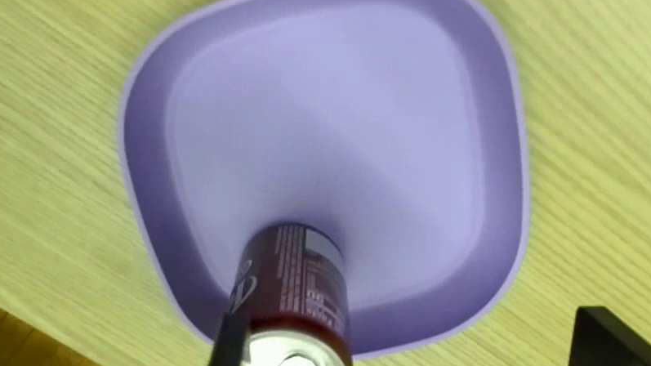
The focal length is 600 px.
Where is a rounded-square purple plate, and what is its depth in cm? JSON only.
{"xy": [335, 101], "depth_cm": 28.9}
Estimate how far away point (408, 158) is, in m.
0.30
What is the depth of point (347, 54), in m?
0.28
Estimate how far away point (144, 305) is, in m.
0.34
